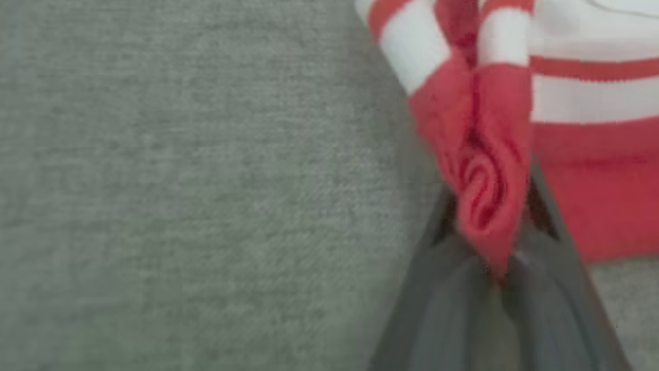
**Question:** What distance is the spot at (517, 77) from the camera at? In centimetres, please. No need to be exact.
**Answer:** 8 centimetres

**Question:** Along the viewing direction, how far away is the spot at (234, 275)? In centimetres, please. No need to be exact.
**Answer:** 9 centimetres

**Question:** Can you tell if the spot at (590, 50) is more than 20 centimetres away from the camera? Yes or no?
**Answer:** no

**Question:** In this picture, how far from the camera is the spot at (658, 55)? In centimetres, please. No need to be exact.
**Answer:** 9 centimetres

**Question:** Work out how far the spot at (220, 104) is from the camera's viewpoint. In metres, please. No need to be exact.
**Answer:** 0.11 metres

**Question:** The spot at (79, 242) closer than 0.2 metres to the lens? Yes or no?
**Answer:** yes

